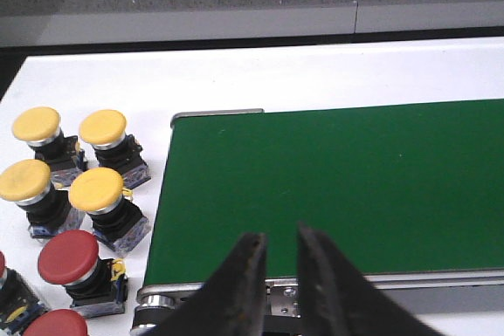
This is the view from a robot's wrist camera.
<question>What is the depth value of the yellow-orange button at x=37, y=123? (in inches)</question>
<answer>14.2 in</answer>
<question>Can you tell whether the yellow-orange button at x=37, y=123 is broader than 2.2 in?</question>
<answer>nope</answer>
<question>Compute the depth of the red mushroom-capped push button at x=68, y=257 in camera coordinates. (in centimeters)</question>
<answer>28.0 cm</answer>
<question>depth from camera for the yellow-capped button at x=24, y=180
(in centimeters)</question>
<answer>32.2 cm</answer>
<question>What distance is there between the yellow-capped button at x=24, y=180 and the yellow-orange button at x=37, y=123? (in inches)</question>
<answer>2.4 in</answer>
